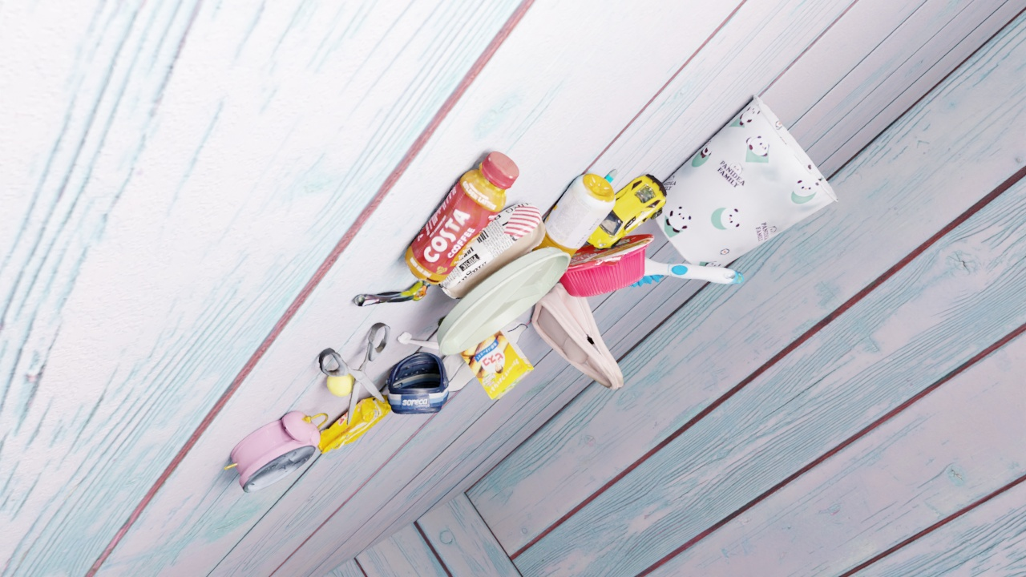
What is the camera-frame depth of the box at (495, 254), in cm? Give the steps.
Edges: (441, 289), (540, 212)
Real size across the line of sight ≈ 16.2 cm
Size in the image = sqrt((540 - 441)^2 + (289 - 212)^2) = 125 px
Focal length ≈ 740 px
Depth = focal length * real size / size in the image = 740 * 16.2 / 125 = 95.9 cm
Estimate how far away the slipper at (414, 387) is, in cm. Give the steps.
Edges: (418, 352), (418, 414)
Real size across the line of sight ≈ 10.4 cm
Size in the image = 414 - 352 = 62 px
Depth = focal length * real size / size in the image = 740 * 10.4 / 62 = 124.1 cm
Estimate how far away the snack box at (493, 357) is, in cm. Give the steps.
Edges: (464, 361), (527, 325)
Real size across the line of sight ≈ 12.5 cm
Size in the image = sqrt((527 - 464)^2 + (361 - 325)^2) = 73 px
Depth = focal length * real size / size in the image = 740 * 12.5 / 73 = 126.7 cm
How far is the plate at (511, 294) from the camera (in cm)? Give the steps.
Edges: (438, 347), (567, 254)
Real size across the line of sight ≈ 22.7 cm
Size in the image = sqrt((567 - 438)^2 + (347 - 254)^2) = 159 px
Depth = focal length * real size / size in the image = 740 * 22.7 / 159 = 105.6 cm
